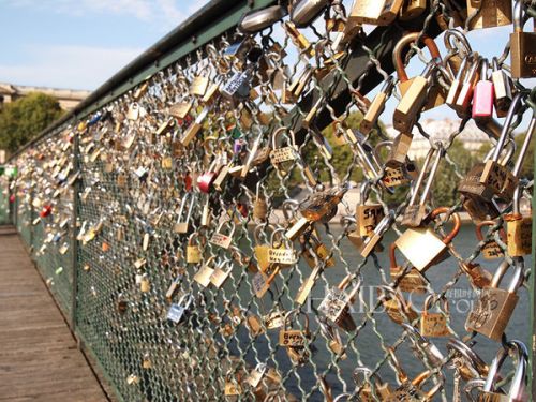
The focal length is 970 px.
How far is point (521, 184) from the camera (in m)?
0.799
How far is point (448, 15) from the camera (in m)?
0.873
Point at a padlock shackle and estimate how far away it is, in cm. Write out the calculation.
Location: (507, 125)
Opposite edges: (494, 161), (520, 92)
Size in the image = √((520 - 494)² + (161 - 92)²) = 74 px
Actual size ≈ 6.0 cm
Depth = focal length · actual size / size in the image = 970 · 6.0 / 74 = 78.6 cm
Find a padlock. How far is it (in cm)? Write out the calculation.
Location: (496, 303)
Opposite edges: (480, 332), (521, 257)
Size in the image = √((521 - 480)² + (332 - 257)²) = 85 px
Actual size ≈ 7.0 cm
Depth = focal length · actual size / size in the image = 970 · 7.0 / 85 = 79.9 cm
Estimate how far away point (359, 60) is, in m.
1.030
